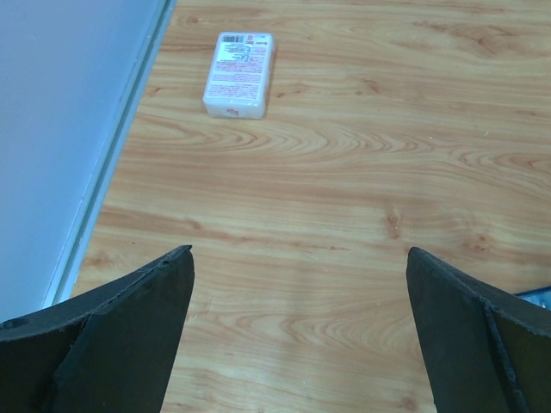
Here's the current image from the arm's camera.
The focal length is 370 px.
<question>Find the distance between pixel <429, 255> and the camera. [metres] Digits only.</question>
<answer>0.126</answer>
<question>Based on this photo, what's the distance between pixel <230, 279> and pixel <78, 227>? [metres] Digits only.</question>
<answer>0.220</answer>
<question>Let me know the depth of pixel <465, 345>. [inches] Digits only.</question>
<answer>3.6</answer>
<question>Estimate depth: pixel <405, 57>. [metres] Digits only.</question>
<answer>0.464</answer>
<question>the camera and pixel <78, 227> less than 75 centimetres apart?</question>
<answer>yes</answer>
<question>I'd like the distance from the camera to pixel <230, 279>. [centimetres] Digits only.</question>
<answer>38.2</answer>
